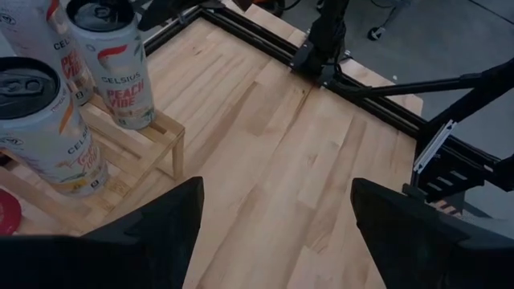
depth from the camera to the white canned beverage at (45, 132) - 18.6 cm
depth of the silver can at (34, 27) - 23.9 cm
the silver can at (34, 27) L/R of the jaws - Left
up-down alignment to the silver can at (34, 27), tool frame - 7.8 cm up
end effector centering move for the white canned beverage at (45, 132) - 16.4 cm to the left, 0.2 cm up
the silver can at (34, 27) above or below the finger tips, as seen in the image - Above
